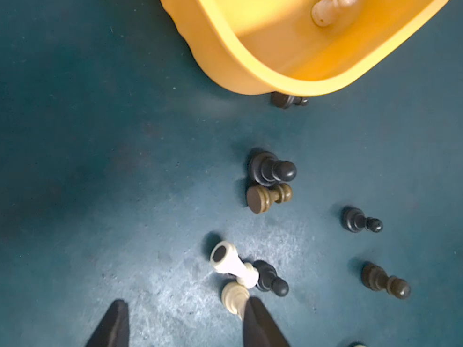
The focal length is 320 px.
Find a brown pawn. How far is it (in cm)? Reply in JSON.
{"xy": [261, 196], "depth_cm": 18.4}
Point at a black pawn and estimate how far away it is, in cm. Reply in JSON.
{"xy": [268, 283], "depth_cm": 18.7}
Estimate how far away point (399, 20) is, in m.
0.166
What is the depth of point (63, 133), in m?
0.171
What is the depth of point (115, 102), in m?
0.179
